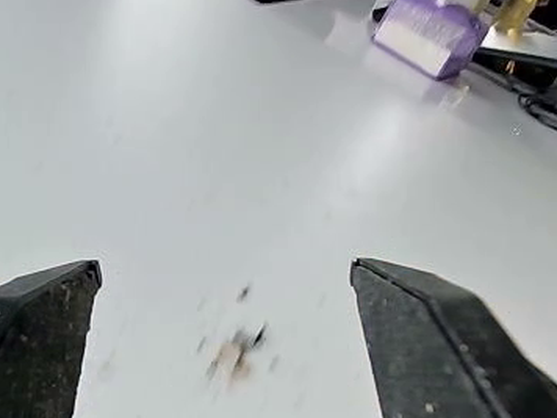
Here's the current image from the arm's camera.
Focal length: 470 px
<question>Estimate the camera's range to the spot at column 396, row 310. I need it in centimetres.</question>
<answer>8.2</answer>
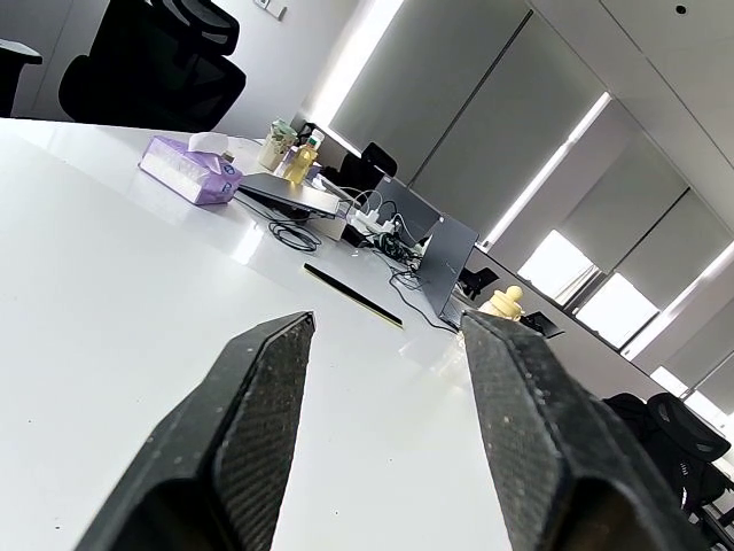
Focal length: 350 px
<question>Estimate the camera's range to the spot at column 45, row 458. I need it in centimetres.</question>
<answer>16.6</answer>
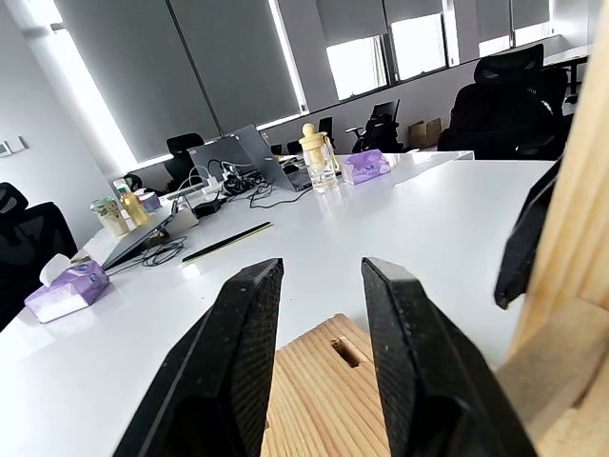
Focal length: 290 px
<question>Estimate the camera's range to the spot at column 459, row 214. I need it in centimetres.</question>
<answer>46.2</answer>
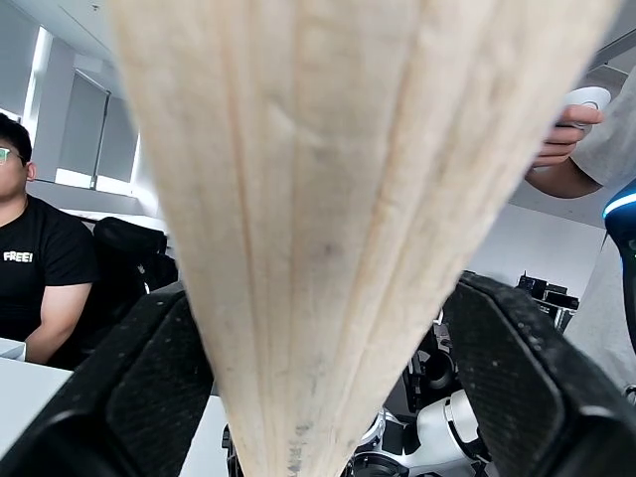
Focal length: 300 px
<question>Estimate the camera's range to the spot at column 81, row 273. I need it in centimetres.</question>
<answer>94.2</answer>
